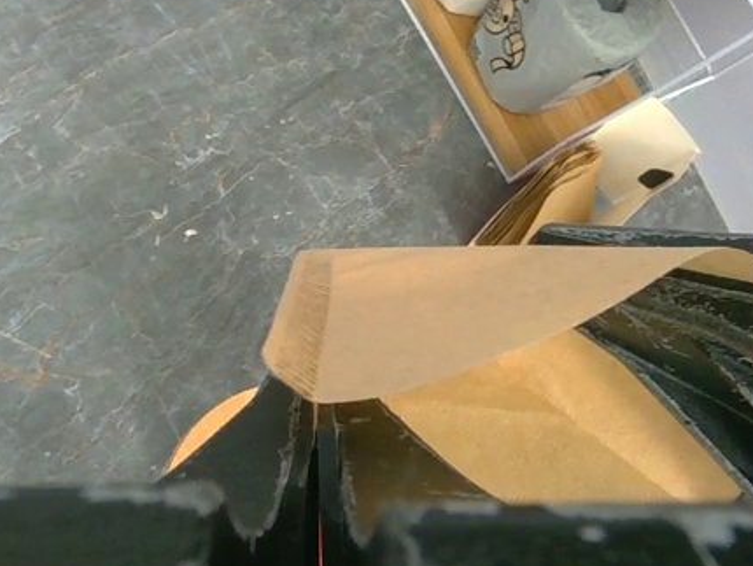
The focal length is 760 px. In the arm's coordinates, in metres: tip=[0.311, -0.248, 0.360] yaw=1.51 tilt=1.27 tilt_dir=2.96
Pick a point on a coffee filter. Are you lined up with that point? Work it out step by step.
Coffee filter: at (450, 316)
Going straight down, the gripper lands at: (107, 481)
Offset right in the picture: about 0.011 m
Offset up in the picture: about 0.000 m
Picture right, in the arm's axes = (cos(yaw), sin(yaw)) = (cos(1.51), sin(1.51)) = (0.061, 0.998)
Picture up, in the arm's axes = (-sin(yaw), cos(yaw)) = (-0.998, 0.061)
Move = offset right * picture right + offset up * picture up = 0.011 * (0.061, 0.998) + 0.000 * (-0.998, 0.061) = (0.001, 0.011) m
New position = tip + move = (0.311, -0.248) + (0.001, 0.011) = (0.312, -0.237) m
Length of the move = sqrt(0.001^2 + 0.011^2) = 0.011 m
Lined up (within 0.02 m)? 0.011 < 0.02, so yes
